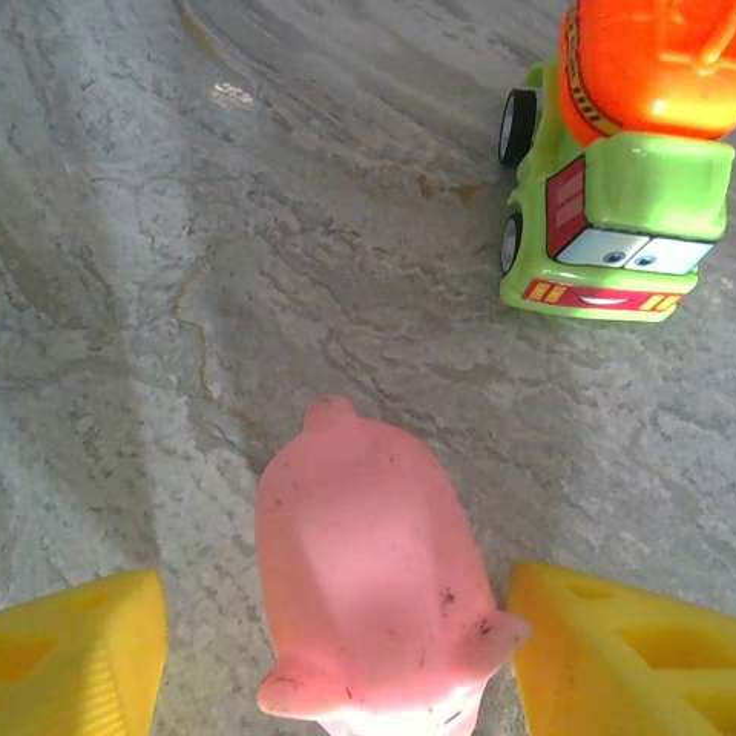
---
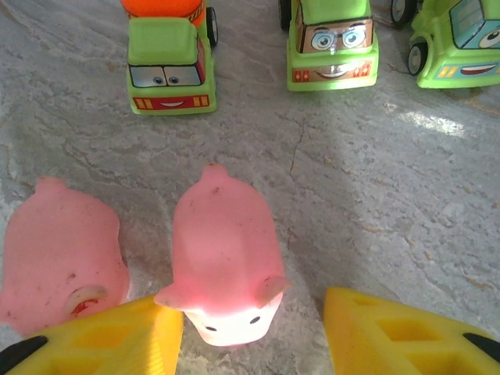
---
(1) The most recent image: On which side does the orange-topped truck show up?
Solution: Left
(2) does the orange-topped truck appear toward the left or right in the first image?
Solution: Right
